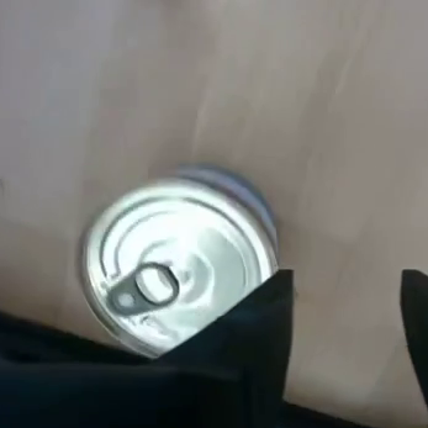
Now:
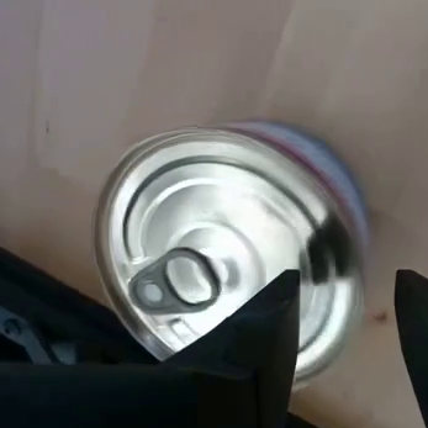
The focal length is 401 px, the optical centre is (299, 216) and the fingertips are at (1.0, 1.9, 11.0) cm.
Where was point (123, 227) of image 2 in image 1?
[100, 255]
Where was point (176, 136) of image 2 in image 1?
[145, 187]
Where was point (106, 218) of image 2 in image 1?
[86, 251]
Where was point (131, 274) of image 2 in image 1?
[107, 288]
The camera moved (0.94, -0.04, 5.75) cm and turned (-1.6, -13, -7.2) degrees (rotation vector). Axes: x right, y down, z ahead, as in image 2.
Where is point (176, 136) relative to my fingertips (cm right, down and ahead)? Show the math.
In image 1: (145, 187)
Lens distortion: small
Corrected for the turn = (145, 187) rotated by (1.6, 13, 7.2) degrees = (247, 165)
Shift in x = 247 − 176 = 71 px
Pixels from centre = 247 − 299 = -52 px
Depth = (focal length × move right − pixels from centre × move ahead) ÷ shift = (401 × 0.94 − (-52) × 5.75) ÷ 71 = (376.94 − (-299)) ÷ 71 = 675.94 ÷ 71 = 9.5 cm
Right of the camera = (x − centre x) × depth ÷ focal length = (176 − 299) × 9.5 ÷ 401 = -2.9 cm
Down from the camera = (y − centre y) × depth ÷ focal length = (136 − 216) × 9.5 ÷ 401 = -1.9 cm
From the fingertips = (right, down, depth) − fingertips = (-2.9, -1.9, 9.5) − (1.0, 1.9, 11.0) = (-3.9, -3.8, -1.5) cm
Would the fingertips close on that exact spot? no
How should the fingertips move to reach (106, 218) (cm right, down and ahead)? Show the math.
In image 1: (86, 251)
Lens distortion: small
Corrected for the turn = (86, 251) rotated by (1.6, 13, 7.2) degrees = (190, 218)
Shift in x = 190 − 106 = 84 px
Pixels from centre = 190 − 299 = -109 px
Depth = (focal length × move right − pixels from centre × move ahead) ÷ shift = (401 × 0.94 − (-109) × 5.75) ÷ 84 = (376.94 − (-626.75)) ÷ 84 = 1003.69 ÷ 84 = 11.9 cm
Right of the camera = (x − centre x) × depth ÷ focal length = (106 − 299) × 11.9 ÷ 401 = -5.7 cm
Down from the camera = (y − centre y) × depth ÷ focal length = (218 − 216) × 11.9 ÷ 401 = 0.1 cm
From the fingertips = (right, down, depth) − fingertips = (-5.7, 0.1, 11.9) − (1.0, 1.9, 11.0) = (-6.7, -1.8, 0.9) cm
Would the fingertips close on that exact spot? no
